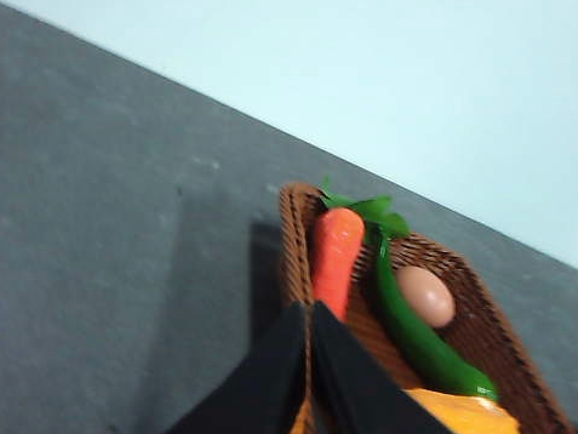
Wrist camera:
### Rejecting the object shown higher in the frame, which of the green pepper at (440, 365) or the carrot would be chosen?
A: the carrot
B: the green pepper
B

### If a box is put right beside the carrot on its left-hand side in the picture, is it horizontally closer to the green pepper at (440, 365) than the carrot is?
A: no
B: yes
A

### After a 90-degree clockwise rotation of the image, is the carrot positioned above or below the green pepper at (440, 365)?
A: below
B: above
B

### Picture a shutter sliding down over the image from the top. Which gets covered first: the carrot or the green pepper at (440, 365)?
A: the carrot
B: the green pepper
A

